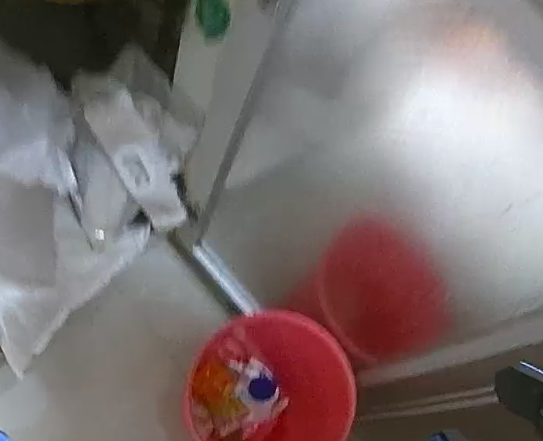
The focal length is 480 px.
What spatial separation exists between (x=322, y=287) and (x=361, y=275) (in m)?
0.086

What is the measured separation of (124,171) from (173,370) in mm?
358

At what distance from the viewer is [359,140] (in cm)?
38.2

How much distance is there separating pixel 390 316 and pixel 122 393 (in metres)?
0.476

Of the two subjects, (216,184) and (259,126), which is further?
(216,184)

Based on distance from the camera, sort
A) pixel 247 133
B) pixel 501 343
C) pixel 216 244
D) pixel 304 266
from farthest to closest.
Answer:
pixel 216 244
pixel 304 266
pixel 247 133
pixel 501 343

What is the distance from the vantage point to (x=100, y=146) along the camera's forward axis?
577 millimetres

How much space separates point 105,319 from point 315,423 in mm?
390

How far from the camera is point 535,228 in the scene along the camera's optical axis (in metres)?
0.286

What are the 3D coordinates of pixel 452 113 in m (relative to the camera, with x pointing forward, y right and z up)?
(0.293, 0.118, 0.072)

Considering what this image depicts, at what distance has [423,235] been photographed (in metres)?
0.386

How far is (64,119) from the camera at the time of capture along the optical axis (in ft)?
1.486

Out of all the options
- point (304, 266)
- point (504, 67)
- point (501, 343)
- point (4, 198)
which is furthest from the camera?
point (304, 266)

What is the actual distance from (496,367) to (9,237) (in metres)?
0.530

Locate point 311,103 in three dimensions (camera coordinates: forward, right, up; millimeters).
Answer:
(400, 36, 100)

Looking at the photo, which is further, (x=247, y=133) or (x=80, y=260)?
(x=80, y=260)

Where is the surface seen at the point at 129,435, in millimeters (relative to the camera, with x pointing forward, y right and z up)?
(695, -226, -348)

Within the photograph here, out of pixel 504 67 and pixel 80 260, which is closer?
pixel 504 67

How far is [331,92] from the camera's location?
37.5cm

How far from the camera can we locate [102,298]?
0.779 metres

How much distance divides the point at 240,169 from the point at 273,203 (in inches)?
2.17

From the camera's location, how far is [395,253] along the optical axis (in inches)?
16.77

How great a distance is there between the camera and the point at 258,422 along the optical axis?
2.384 feet
